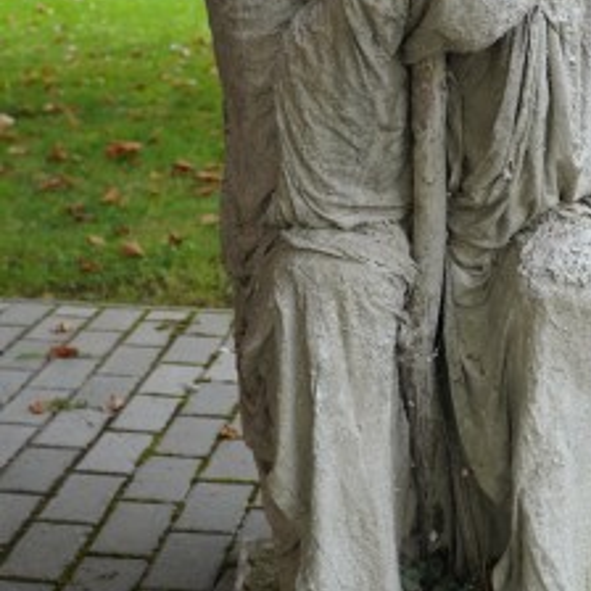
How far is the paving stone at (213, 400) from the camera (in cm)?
534.0
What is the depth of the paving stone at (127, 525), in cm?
438.7
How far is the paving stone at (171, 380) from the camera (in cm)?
555.9
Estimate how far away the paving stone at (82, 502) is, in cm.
457.4
